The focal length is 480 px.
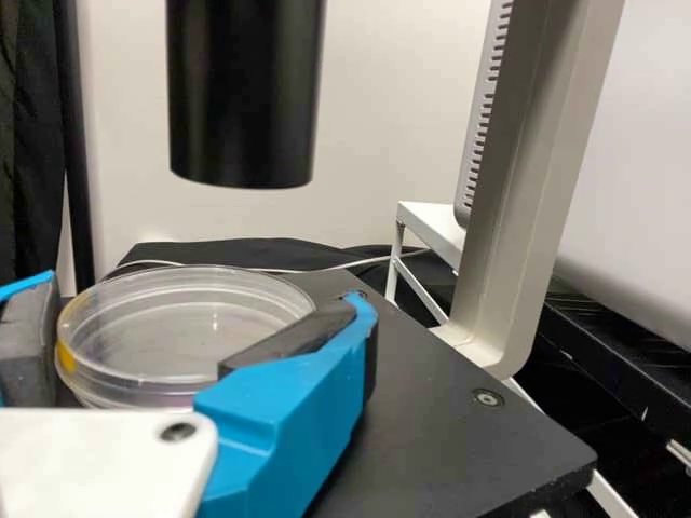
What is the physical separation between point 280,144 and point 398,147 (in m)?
0.711

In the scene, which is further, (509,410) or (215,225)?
(215,225)

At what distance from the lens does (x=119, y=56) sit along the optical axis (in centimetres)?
68.8

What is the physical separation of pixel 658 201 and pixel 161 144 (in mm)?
671

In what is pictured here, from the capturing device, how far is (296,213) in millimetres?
833

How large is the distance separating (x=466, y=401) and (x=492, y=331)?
0.069 metres

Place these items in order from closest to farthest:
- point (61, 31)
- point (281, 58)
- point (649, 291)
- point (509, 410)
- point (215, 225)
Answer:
point (281, 58), point (509, 410), point (649, 291), point (61, 31), point (215, 225)

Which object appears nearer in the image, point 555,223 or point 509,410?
point 509,410

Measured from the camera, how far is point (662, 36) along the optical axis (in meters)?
0.262

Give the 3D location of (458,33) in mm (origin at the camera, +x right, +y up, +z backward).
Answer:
(187, 356, -786)

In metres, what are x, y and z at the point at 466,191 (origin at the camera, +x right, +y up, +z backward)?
(0.122, 0.062, -0.476)

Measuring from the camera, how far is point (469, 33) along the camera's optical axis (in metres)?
0.791

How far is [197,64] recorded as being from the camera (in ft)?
0.446

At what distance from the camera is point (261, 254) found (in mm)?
789

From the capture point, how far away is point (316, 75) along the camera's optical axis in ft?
0.483

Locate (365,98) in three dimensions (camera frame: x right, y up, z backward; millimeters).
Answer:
(38, 253, -787)

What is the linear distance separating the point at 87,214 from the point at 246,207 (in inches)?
9.30

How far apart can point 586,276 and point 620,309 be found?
0.030 meters

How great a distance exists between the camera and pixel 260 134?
0.141 meters

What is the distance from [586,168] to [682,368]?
0.131m

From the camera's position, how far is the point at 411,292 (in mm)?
695

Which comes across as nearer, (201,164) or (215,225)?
(201,164)

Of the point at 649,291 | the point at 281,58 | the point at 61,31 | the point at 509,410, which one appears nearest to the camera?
the point at 281,58
